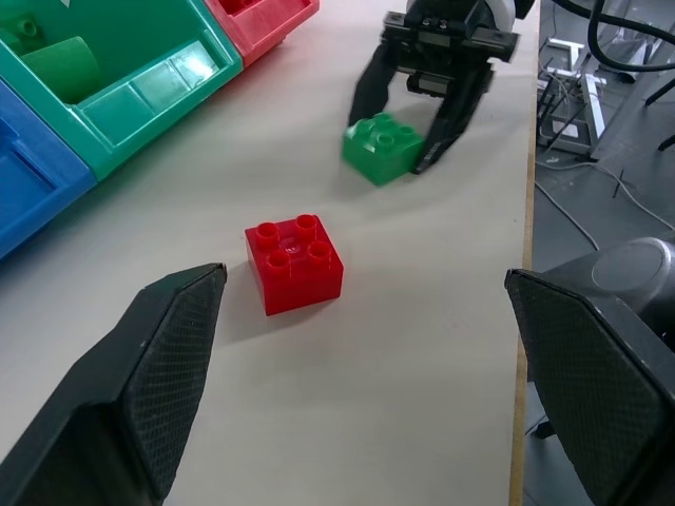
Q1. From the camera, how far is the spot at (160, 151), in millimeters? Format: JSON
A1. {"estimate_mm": 227}

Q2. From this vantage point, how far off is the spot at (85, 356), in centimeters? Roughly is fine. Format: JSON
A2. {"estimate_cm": 6}

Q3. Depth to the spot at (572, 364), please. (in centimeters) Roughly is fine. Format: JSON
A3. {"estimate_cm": 7}

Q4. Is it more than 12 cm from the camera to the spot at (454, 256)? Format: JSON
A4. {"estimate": true}

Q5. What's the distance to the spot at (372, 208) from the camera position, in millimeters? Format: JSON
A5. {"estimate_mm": 206}

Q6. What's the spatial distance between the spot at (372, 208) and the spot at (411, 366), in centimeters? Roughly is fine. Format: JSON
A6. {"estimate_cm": 9}

